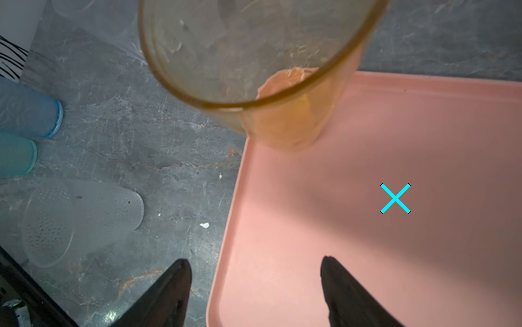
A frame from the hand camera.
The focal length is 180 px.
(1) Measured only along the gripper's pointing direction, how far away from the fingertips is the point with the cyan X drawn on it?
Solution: 63 mm
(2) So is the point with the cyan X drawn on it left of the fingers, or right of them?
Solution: Right
